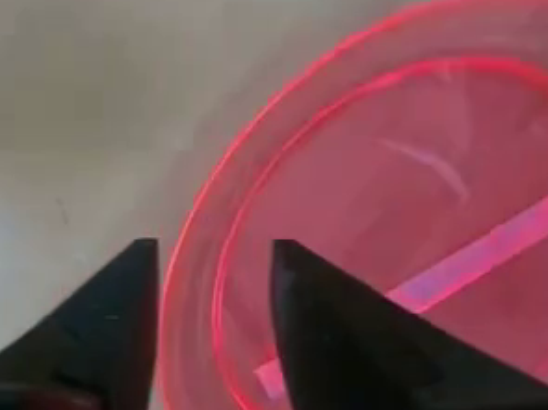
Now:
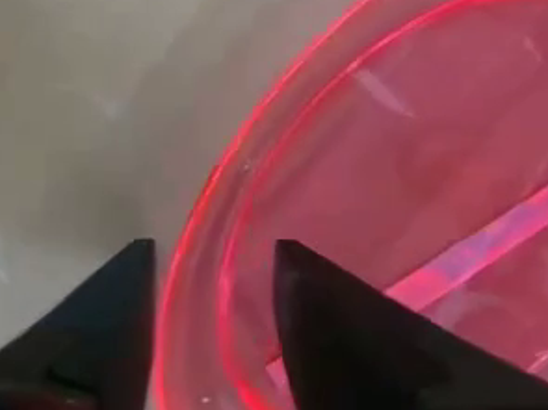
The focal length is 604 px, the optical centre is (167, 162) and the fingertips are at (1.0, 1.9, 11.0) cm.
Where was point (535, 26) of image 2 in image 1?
[495, 95]
